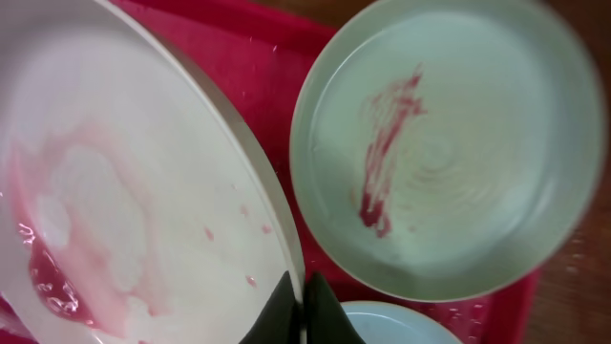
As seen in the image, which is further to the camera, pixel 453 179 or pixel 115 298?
pixel 453 179

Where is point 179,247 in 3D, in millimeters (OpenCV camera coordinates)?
(-48, 30, 120)

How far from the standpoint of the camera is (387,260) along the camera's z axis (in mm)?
204

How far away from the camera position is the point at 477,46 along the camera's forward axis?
19.5cm

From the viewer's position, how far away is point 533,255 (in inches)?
7.84

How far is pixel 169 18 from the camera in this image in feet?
0.628

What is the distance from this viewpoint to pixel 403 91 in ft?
0.640

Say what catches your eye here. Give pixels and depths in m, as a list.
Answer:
- smeared white plate [125, 191]: 0.125 m

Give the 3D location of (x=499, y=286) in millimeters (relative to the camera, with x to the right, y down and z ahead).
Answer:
(127, 74, 197)

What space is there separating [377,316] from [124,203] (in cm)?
16.1

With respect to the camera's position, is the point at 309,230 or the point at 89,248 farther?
the point at 309,230

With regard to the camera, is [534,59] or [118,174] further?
[534,59]

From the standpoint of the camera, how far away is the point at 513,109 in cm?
20.6

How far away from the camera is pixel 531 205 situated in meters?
0.209

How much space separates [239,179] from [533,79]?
0.209 metres

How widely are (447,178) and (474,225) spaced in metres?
0.039

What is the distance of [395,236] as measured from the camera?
0.206m

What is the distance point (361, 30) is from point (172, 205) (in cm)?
13.5
